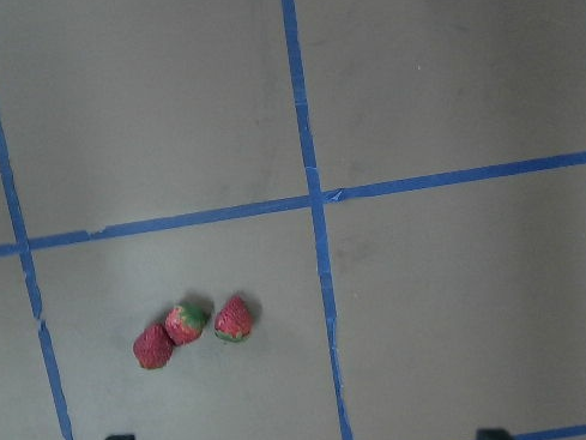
1. Please work out how wide the strawberry at 233,323 is. A rough figure will do.
30 mm
2. What's the depth of the strawberry at 233,323 in this frame?
A) 442 mm
B) 288 mm
C) 188 mm
A
